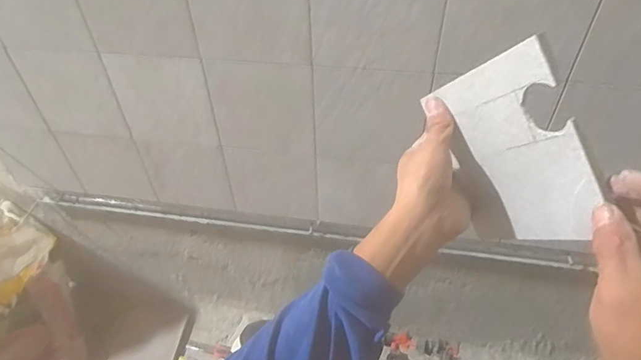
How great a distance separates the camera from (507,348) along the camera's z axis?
3.280 ft

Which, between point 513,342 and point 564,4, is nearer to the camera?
point 564,4

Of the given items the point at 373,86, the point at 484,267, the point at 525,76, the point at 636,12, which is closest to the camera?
the point at 525,76

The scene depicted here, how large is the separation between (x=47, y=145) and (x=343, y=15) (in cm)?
57.3

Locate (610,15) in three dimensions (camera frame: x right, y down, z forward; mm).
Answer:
(297, -168, 476)

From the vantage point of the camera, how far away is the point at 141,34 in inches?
23.72

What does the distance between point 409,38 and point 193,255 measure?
674 mm

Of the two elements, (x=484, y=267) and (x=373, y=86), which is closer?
(x=373, y=86)

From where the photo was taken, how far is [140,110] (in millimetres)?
682

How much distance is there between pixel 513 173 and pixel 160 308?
0.983 metres

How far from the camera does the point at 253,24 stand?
560 mm

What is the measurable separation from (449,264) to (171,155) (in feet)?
1.748

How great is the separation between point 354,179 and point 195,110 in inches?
10.30

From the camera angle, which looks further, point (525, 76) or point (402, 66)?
point (402, 66)

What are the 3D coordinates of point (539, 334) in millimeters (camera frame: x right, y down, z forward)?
(459, 326, 947)

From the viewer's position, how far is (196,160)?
753 millimetres

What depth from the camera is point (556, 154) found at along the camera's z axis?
0.327m

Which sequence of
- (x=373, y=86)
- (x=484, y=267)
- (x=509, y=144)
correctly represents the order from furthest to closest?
(x=484, y=267)
(x=373, y=86)
(x=509, y=144)

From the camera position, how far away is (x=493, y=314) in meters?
0.938

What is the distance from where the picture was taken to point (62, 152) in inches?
30.83

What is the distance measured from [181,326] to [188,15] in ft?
2.537

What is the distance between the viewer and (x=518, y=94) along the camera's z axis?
338 mm

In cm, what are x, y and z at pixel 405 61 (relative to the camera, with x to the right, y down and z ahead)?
(10.3, -14.4, 55.6)
